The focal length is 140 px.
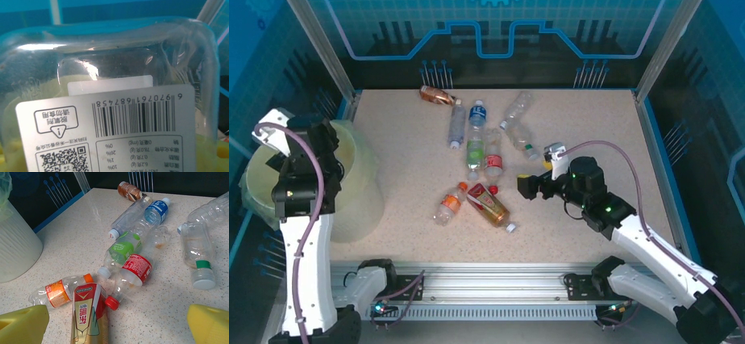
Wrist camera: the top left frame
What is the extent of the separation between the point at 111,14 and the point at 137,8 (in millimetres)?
67

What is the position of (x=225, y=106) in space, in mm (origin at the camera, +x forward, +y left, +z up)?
(545, -438, -82)

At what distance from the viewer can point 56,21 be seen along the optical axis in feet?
0.677

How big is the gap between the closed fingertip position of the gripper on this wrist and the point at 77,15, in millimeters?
203

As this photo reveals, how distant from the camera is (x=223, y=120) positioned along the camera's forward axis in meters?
0.569

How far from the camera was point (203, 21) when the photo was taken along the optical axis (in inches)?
18.82

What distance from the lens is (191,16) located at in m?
0.449

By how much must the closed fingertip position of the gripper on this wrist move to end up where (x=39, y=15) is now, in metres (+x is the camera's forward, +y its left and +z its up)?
(0.095, 0.103, 0.130)

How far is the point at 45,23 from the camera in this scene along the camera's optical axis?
198mm

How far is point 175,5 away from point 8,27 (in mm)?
373

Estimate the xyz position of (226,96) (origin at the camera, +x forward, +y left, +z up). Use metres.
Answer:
(0.529, -0.432, -0.043)

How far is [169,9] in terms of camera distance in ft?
1.174

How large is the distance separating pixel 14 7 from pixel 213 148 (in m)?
0.233

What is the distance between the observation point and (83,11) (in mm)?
223

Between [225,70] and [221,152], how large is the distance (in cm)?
56.4

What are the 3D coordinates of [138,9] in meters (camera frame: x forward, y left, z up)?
(0.292, -0.050, 0.160)

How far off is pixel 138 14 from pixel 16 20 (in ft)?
0.749

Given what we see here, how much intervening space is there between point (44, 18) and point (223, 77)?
1.976 feet

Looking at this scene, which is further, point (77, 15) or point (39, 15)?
point (77, 15)

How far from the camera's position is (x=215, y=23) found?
0.474m

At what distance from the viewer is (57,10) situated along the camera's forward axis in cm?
19.7
